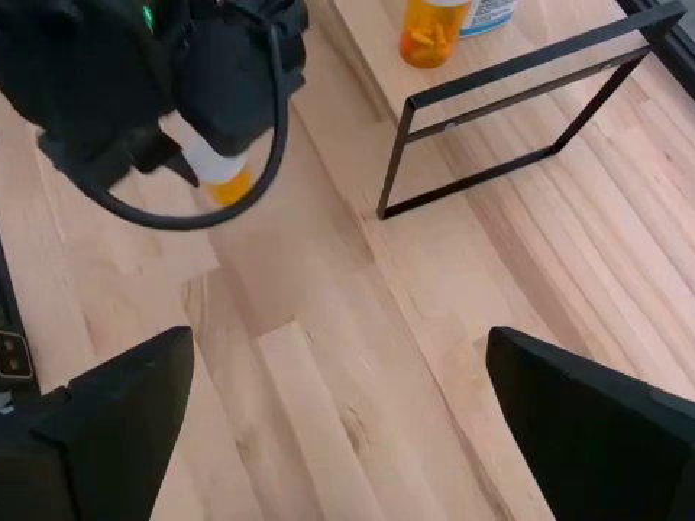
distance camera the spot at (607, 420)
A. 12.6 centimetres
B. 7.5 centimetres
B
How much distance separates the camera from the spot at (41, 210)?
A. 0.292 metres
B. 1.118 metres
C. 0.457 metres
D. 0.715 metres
C
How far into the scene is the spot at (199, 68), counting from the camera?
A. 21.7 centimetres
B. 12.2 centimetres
A
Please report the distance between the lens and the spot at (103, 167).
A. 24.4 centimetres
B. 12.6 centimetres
A
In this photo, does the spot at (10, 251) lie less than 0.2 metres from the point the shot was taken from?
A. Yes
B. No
B
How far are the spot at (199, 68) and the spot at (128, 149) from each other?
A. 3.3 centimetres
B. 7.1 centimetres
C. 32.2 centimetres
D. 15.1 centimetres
B
